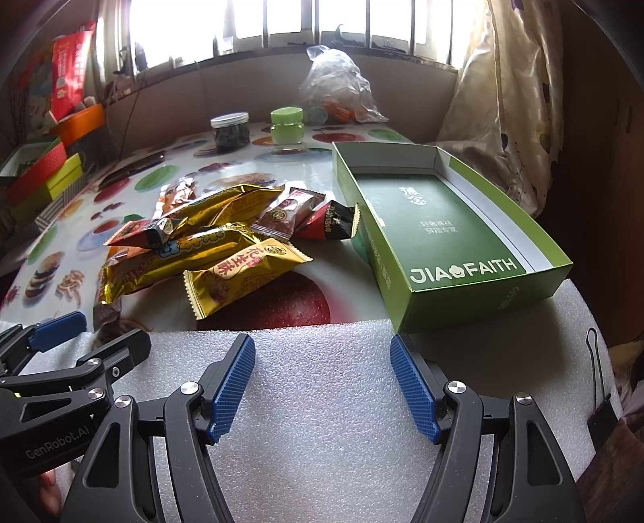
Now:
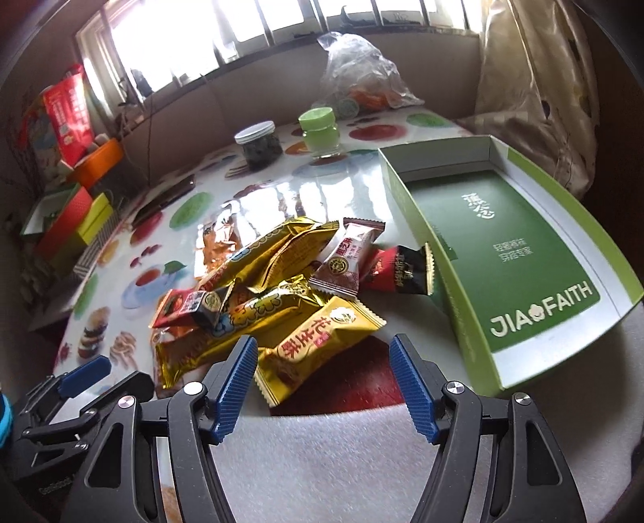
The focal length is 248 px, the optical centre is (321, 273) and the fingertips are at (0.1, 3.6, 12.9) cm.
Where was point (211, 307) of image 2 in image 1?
[164, 229]
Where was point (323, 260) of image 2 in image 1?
[266, 210]
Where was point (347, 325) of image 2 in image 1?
[278, 255]
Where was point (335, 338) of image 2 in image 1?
[266, 264]
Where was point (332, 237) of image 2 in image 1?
[278, 197]
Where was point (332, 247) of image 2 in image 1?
[276, 203]
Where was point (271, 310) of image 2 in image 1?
[214, 241]
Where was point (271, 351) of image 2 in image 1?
[207, 270]
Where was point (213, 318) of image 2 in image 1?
[163, 239]
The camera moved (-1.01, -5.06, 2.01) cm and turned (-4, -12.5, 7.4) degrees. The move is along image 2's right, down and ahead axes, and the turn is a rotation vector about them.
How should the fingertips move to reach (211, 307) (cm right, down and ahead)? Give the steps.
In image 1: (164, 229)
Lens distortion: too large to triangulate
Depth by eye ≈ 14.2 cm
Right of the camera ≈ -6.8 cm
Down from the camera ≈ 2.1 cm
Offset = (right, down, depth) − fingertips = (-6.8, 2.1, 14.2) − (0.1, 3.6, 12.9) = (-6.9, -1.5, 1.3) cm
Between the fingers? no
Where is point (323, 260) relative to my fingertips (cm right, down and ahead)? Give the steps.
In image 1: (266, 210)
Lens distortion: small
Corrected for the turn = (266, 210) rotated by (4, 12.5, -7.4) degrees = (312, 197)
Disparity in y = 197 − 260 = -63 px
Pixels from centre = 197 − 273 = -76 px
Depth = (focal length × move down − pixels from centre × move ahead) ÷ disparity = (248 × (-5.06) − (-76) × 2.01) ÷ (-63) = (-1254.88 − (-152.76)) ÷ (-63) = -1102.12 ÷ (-63) = 17.5 cm
Right of the camera = (x − centre x) × depth ÷ focal length = (323 − 321) × 17.5 ÷ 248 = 0.1 cm
Down from the camera = (y − centre y) × depth ÷ focal length = (260 − 273) × 17.5 ÷ 248 = -0.9 cm
Offset = (right, down, depth) − fingertips = (0.1, -0.9, 17.5) − (0.1, 3.6, 12.9) = (0.0, -4.5, 4.6) cm
Between the fingers? no
